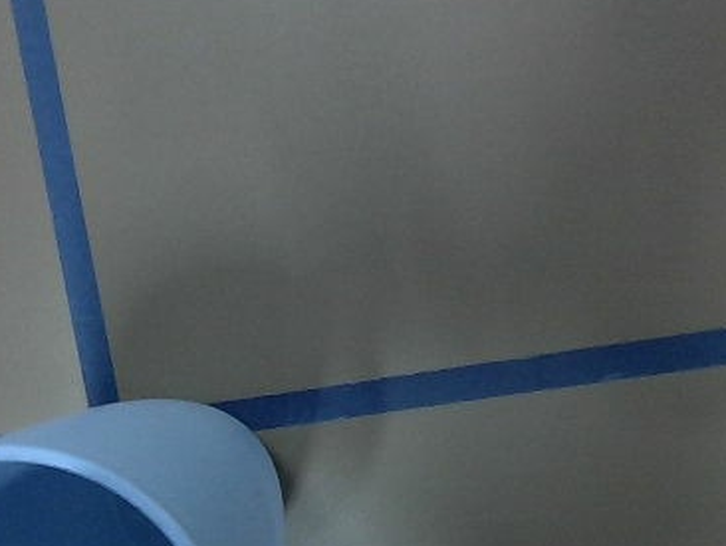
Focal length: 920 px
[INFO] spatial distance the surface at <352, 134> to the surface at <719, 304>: 9.9 cm
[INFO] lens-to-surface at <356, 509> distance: 24.3 cm
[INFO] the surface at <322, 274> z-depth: 23.9 cm
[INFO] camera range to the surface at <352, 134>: 23.5 cm
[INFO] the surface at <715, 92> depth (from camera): 22.3 cm
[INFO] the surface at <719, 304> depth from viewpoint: 22.7 cm
